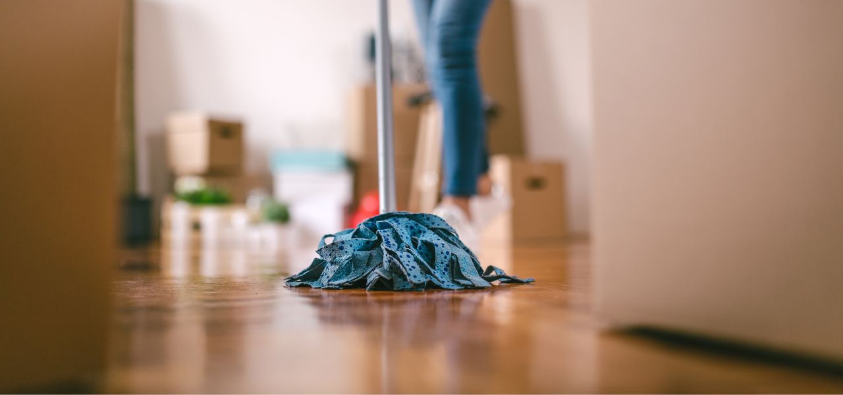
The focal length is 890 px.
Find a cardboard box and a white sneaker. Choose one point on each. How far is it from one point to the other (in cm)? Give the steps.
Cardboard box: at (527, 202), depth ≈ 387.7 cm
White sneaker: at (460, 225), depth ≈ 226.7 cm
Difference across the image ≈ 36.8 cm
Depth difference = 387.7 - 226.7 = 161.0 cm
Distance = √(difference across the image² + depth difference²) = √(36.8² + 161.0²) = 165.2 cm
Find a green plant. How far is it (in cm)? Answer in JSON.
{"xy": [204, 196], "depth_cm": 373.5}
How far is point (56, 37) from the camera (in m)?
1.409
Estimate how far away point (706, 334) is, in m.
1.465
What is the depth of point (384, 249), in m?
1.815
